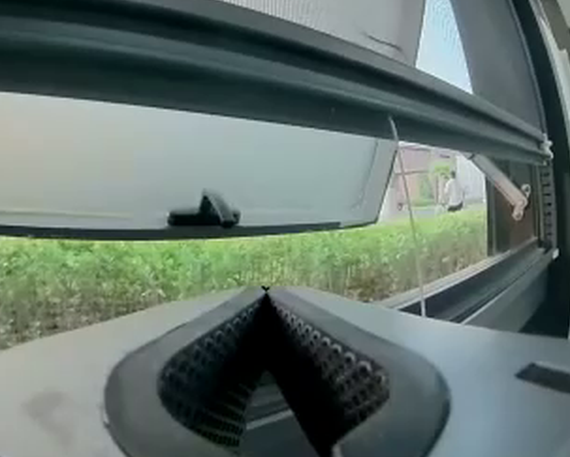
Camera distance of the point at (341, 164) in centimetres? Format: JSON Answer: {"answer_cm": 55.4}
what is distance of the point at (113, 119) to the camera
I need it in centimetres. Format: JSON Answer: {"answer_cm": 32.7}
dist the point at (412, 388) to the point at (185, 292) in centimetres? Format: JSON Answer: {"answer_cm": 105.4}
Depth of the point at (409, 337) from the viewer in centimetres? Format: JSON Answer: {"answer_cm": 7.6}
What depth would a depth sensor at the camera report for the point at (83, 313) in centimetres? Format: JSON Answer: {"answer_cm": 96.9}
